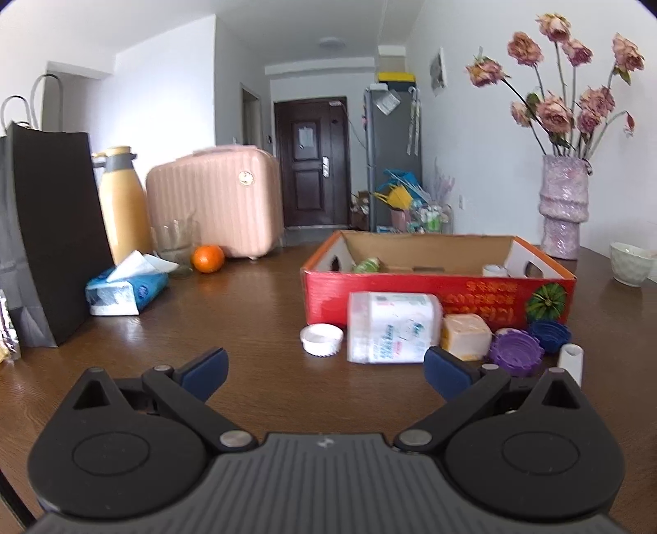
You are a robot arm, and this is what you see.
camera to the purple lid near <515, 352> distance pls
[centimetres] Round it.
Depth: 24 cm.

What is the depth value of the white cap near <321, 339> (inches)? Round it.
Close to 12 in.

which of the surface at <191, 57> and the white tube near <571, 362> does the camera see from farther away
I'd go with the surface at <191, 57>.

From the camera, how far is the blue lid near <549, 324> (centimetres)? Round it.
28 cm from the camera.

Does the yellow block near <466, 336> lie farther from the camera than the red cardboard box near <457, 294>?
no

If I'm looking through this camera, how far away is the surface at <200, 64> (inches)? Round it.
Approximately 89 in.

